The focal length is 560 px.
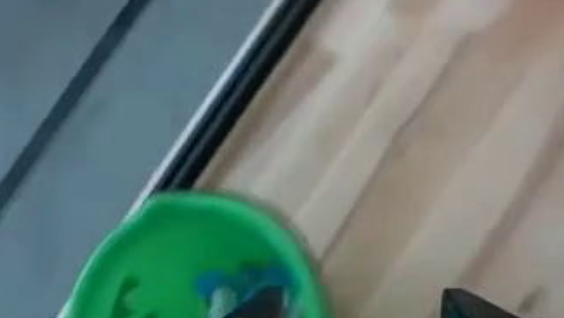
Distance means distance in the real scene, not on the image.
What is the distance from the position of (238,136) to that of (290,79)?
0.066 meters

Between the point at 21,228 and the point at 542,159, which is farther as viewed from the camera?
the point at 21,228

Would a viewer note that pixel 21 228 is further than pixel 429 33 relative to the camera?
Yes

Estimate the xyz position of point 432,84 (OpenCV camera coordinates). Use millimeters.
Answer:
(118, -57, 438)

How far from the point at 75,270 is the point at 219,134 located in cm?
123.0

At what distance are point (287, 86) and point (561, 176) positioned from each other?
23.0 cm

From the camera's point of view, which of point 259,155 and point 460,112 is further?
point 259,155

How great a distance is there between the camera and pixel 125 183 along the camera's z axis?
1.583 m

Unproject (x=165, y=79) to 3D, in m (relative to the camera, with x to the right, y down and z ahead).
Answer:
(-0.325, -0.222, 1.636)

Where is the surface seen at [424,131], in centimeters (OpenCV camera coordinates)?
(10.9, -2.1, 42.9)

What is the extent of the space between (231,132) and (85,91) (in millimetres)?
1381

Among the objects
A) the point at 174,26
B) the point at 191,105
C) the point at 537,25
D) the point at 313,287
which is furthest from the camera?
the point at 174,26

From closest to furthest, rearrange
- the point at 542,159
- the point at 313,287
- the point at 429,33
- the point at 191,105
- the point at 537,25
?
the point at 313,287 → the point at 542,159 → the point at 537,25 → the point at 429,33 → the point at 191,105

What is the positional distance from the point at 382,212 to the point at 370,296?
64 mm

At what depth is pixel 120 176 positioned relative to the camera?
1.597m

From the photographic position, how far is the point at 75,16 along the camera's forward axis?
1.862 m

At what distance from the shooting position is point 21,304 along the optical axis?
5.252 feet

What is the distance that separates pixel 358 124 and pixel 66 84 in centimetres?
153.8

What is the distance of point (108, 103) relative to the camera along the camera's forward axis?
1701 millimetres

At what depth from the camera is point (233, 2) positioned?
162.0 cm

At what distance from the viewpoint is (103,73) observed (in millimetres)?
1744

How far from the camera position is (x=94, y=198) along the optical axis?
161.1cm

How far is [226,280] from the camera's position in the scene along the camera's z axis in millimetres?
401
